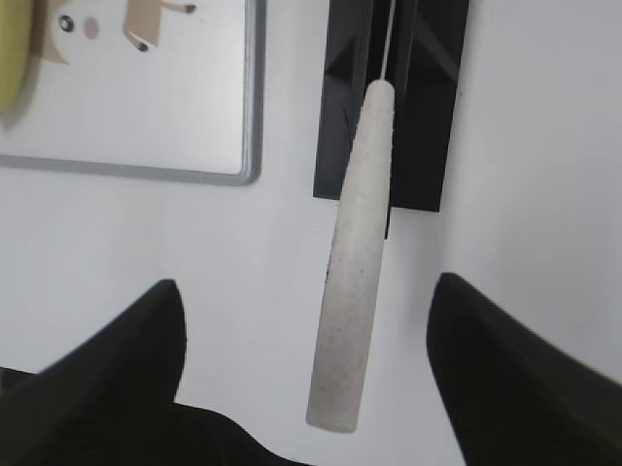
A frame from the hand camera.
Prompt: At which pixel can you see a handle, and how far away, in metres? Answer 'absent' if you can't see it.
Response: (355, 273), 0.166 metres

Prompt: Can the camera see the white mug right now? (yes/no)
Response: No

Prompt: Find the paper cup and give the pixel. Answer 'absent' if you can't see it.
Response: absent

